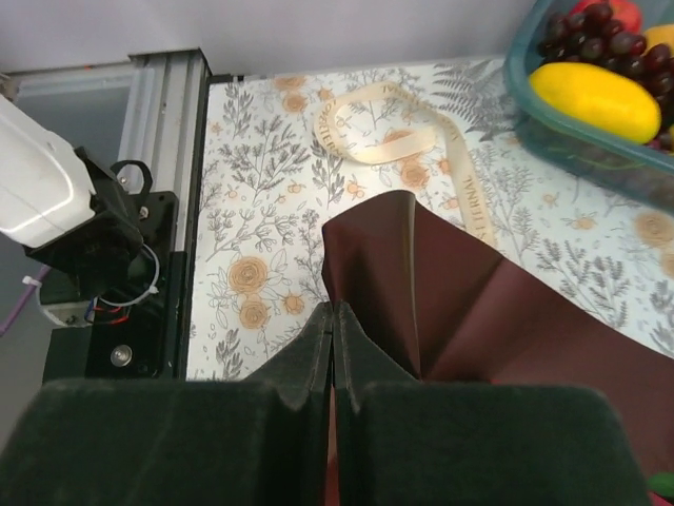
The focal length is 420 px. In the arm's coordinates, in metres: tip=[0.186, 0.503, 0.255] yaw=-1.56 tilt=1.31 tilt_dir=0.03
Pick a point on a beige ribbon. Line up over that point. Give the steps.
Beige ribbon: at (471, 199)
Spot straight below the gripper: (350, 394)
Gap right in the picture ≈ 0.125 m
Gap up in the picture ≈ 0.189 m
Picture right, in the arm's axes = (cos(yaw), sin(yaw)) = (cos(-1.56), sin(-1.56)) = (0.011, -1.000)
Picture up, in the arm's axes = (-sin(yaw), cos(yaw)) = (1.000, 0.011)
Move = gap right · picture right + gap up · picture up = 0.125 · (0.011, -1.000) + 0.189 · (1.000, 0.011) = (0.190, -0.123) m
Target = tip + move = (0.186, 0.503) + (0.190, -0.123) = (0.376, 0.380) m
Length of the move = √(0.190² + (-0.123)²) = 0.226 m
Already lined up (within 0.02 m)? 0.226 ≥ 0.02, so no
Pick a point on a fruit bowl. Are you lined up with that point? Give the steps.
Fruit bowl: at (637, 171)
Spot straight below the gripper: (350, 394)
Gap right in the picture ≈ 0.269 m
Gap up in the picture ≈ 0.190 m
Picture right, in the arm's axes = (cos(yaw), sin(yaw)) = (cos(-1.56), sin(-1.56)) = (0.011, -1.000)
Picture up, in the arm's axes = (-sin(yaw), cos(yaw)) = (1.000, 0.011)
Move = gap right · picture right + gap up · picture up = 0.269 · (0.011, -1.000) + 0.190 · (1.000, 0.011) = (0.193, -0.267) m
Target = tip + move = (0.186, 0.503) + (0.193, -0.267) = (0.379, 0.236) m
Length of the move = √(0.193² + (-0.267)²) = 0.329 m
Lined up (within 0.02 m)? 0.329 ≥ 0.02, so no
